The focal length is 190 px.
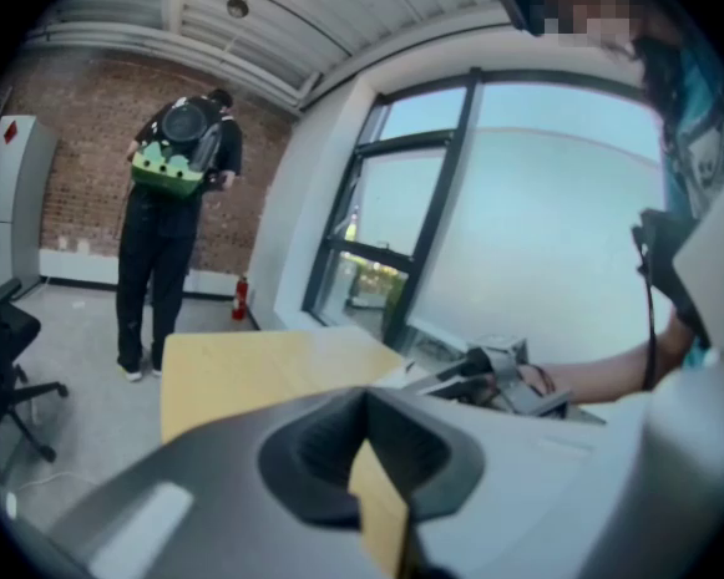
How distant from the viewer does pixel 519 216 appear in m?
0.740

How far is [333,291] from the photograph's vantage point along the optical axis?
175.4 cm

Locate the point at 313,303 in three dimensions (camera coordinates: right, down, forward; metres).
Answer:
(-0.455, 0.128, 1.726)

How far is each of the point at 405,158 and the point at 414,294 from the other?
1.043 meters

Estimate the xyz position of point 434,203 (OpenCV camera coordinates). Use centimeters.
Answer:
(38.9, -46.7, 93.0)

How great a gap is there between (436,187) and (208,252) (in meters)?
2.407

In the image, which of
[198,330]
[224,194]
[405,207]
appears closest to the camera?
[405,207]

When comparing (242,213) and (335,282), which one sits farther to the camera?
(242,213)

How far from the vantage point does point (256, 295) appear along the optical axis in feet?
6.165

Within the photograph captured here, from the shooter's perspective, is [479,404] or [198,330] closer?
[479,404]

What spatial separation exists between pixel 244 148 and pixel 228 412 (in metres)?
2.651

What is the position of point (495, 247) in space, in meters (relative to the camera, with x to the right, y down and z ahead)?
(0.668, -0.216, 0.817)

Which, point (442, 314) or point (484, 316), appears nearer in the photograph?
point (484, 316)

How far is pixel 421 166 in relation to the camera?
1.140 m

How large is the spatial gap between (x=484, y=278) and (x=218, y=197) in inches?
103.25

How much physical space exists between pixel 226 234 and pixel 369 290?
1.883 m

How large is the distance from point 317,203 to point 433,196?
3.051ft

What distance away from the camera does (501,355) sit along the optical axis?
0.589 ft

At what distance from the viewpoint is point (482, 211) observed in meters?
0.862

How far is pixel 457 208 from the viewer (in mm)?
951

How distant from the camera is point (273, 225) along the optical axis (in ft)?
5.816

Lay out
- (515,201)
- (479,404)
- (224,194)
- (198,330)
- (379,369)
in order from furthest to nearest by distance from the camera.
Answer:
(224,194), (198,330), (515,201), (379,369), (479,404)

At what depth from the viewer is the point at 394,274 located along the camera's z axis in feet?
4.169
